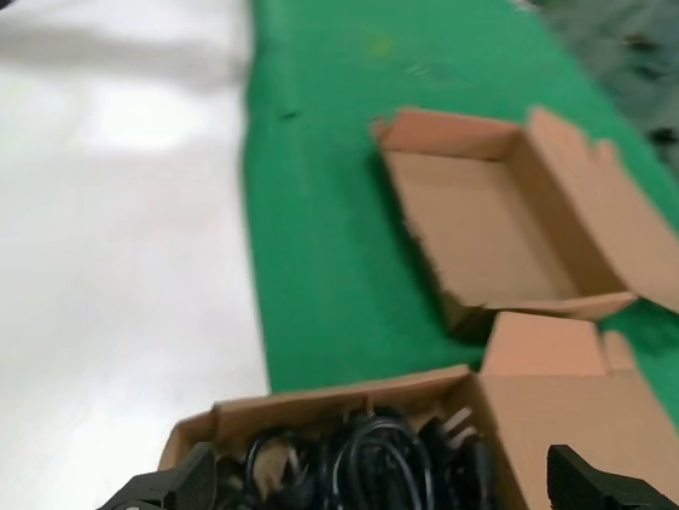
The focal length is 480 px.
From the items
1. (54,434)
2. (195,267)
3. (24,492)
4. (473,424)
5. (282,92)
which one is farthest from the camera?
(282,92)

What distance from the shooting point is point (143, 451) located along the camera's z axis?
0.297 m

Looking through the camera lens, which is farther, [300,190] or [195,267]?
[300,190]

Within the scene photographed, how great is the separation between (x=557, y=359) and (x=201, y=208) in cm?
33.4

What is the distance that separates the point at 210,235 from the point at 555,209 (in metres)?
0.376

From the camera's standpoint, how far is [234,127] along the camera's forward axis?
506 mm

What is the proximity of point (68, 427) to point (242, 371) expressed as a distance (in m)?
0.113

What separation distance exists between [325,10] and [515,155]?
1.221 feet

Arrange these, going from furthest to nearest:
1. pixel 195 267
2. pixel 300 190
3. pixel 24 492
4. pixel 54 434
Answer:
1. pixel 300 190
2. pixel 195 267
3. pixel 54 434
4. pixel 24 492

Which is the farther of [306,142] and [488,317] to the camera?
[306,142]

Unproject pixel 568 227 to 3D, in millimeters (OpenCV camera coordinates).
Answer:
(251, -30, 514)

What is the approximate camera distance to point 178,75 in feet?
1.744

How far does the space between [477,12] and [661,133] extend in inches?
99.26

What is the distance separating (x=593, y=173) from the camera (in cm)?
64.2

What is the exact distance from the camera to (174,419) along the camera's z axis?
0.313m

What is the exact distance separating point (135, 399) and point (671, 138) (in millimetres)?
3345

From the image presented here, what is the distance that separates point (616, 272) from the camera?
0.461m

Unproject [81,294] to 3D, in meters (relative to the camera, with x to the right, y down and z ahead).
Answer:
(-0.189, 0.029, 0.347)

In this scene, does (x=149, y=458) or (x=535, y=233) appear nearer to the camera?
(x=149, y=458)

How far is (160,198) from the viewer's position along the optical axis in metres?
0.420

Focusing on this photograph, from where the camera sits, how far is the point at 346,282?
421mm

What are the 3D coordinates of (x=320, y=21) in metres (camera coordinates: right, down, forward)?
(-0.028, -0.344, 0.697)

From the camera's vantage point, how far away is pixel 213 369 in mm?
341
